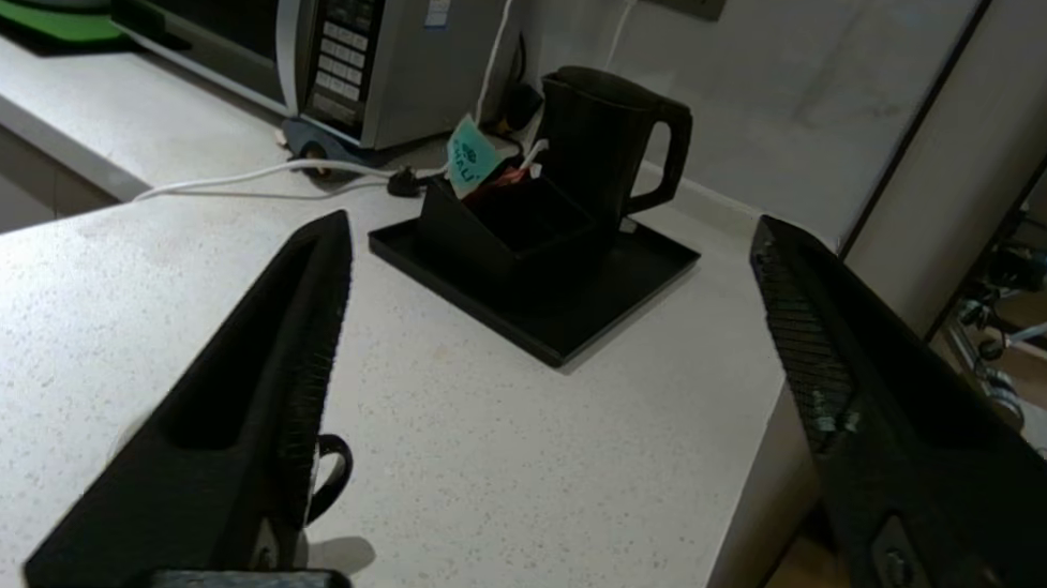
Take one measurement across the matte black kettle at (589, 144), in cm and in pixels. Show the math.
Physical span ≈ 18.1 cm
Endpoints: (537, 136), (685, 161)
Span in the image = √((685 − 537)² + (161 − 136)²) = 150 px
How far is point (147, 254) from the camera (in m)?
0.603
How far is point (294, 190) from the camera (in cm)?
77.6
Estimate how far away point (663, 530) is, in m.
0.491
